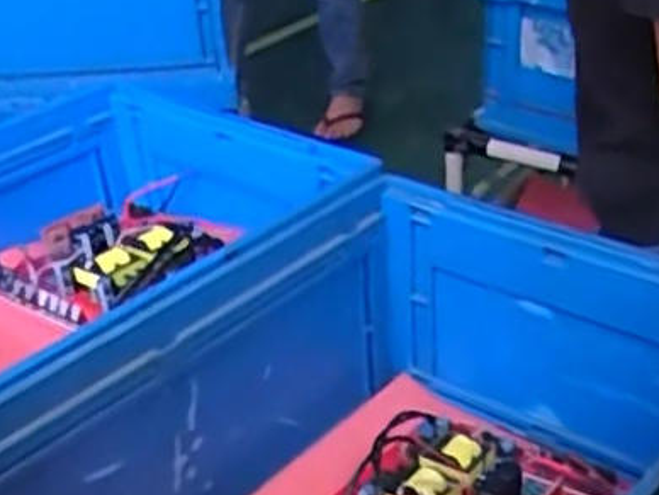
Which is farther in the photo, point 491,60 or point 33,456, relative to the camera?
point 491,60

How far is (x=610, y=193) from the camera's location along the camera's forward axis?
0.99 meters

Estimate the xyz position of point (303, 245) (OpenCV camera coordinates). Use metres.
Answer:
(-0.020, -0.001, 0.791)

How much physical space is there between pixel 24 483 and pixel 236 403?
0.19 meters

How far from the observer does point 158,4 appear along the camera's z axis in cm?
137.4

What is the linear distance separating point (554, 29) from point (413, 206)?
585mm

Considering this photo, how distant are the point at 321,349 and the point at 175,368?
181mm

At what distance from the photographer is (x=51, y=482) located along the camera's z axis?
2.232 ft

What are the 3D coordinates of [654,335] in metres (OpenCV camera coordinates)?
(0.246, 0.067, 0.745)

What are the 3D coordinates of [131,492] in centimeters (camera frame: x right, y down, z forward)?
(-14.4, 17.8, 73.7)

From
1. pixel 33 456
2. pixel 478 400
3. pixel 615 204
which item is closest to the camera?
pixel 33 456

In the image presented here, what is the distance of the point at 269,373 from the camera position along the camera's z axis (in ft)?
2.69

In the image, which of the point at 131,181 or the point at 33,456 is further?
the point at 131,181

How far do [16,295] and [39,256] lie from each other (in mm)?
44

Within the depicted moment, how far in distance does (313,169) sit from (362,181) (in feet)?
0.20

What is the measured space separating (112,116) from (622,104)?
0.51 metres

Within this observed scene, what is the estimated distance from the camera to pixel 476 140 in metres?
1.49

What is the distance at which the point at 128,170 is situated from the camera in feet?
3.52

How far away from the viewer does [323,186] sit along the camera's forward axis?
902 mm

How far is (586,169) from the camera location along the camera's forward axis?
3.358 feet

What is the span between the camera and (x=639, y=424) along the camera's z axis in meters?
0.80

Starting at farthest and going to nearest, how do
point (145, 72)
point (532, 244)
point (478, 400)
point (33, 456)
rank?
point (145, 72)
point (478, 400)
point (532, 244)
point (33, 456)

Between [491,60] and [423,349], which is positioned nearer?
[423,349]
